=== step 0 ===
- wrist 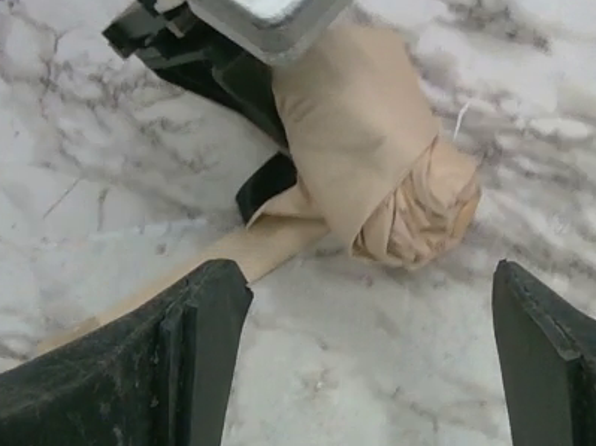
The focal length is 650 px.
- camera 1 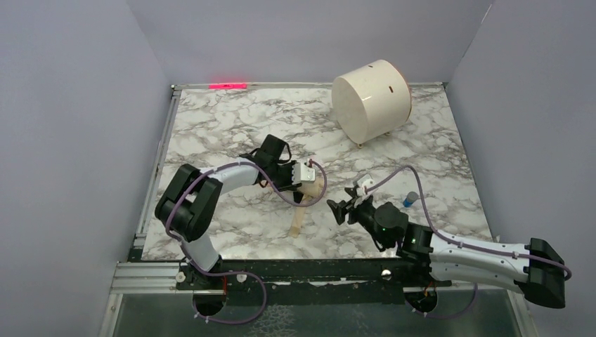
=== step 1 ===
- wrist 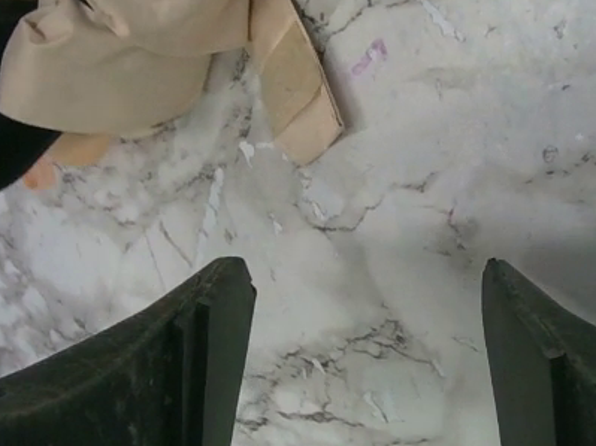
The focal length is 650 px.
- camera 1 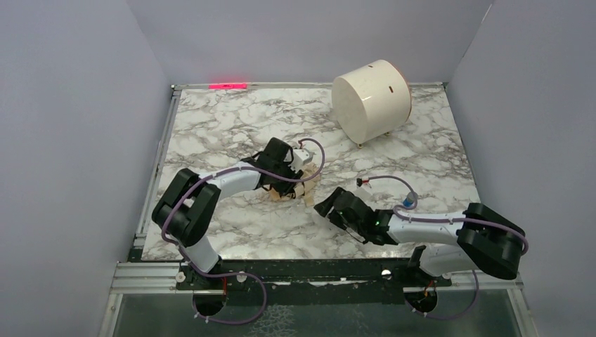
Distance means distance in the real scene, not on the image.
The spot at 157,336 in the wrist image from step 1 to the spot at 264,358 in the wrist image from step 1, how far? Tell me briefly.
Just about 15 cm.
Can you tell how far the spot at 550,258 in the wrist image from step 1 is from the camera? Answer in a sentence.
The depth is 14 cm.
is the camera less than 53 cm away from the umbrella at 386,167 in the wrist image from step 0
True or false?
True
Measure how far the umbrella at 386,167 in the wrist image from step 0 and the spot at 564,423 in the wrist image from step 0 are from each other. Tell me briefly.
19 cm
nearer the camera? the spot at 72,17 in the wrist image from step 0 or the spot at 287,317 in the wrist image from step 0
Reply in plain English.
The spot at 287,317 in the wrist image from step 0, it seems.
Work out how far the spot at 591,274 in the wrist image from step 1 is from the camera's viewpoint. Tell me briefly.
Close to 14 cm.
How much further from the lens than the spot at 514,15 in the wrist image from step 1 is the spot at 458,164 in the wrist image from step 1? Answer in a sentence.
That's about 2 cm.
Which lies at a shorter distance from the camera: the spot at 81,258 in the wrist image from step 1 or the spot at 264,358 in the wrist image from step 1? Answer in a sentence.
The spot at 264,358 in the wrist image from step 1 sits closer.
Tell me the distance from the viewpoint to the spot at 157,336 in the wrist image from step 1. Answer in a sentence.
It's 10 cm away.
